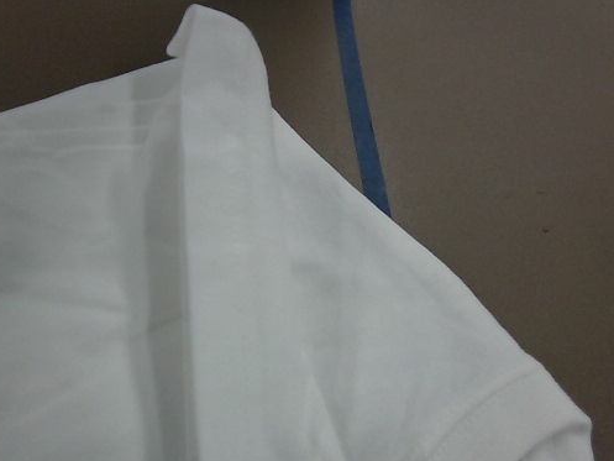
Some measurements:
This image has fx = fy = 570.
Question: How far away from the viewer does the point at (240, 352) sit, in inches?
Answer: 7.3 in

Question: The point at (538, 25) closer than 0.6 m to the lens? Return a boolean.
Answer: true

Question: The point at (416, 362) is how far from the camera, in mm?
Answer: 197 mm

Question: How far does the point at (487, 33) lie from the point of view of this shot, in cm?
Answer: 31.9 cm

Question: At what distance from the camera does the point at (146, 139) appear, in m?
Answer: 0.228 m

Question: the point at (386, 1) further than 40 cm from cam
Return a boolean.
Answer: false

